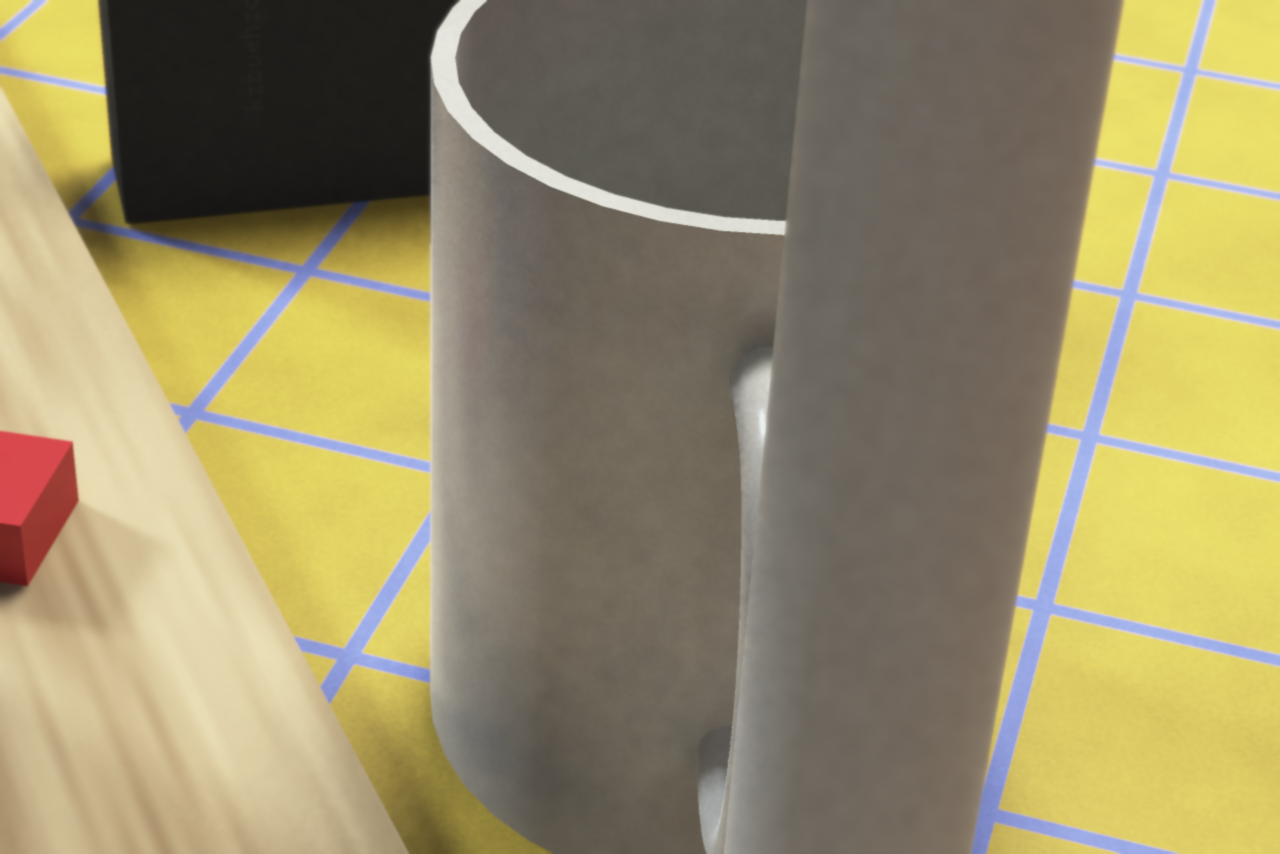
What's the z-distance of the point at (1105, 370) from the camera?
a. 696 mm b. 295 mm c. 454 mm
c
What's the camera's distance to the point at (854, 617)?
a. 1816 mm b. 380 mm c. 174 mm d. 831 mm
c
Quick check: how far is the point at (4, 766) from the point at (728, 685)?
a. 179 mm b. 321 mm c. 99 mm
c
I'd like the distance from the camera to the point at (1145, 463).
a. 201 mm b. 93 mm c. 431 mm
c
Length of the straight line joining the point at (1105, 370) and the point at (1145, 463)?
a. 48 mm b. 28 mm c. 138 mm d. 81 mm
b
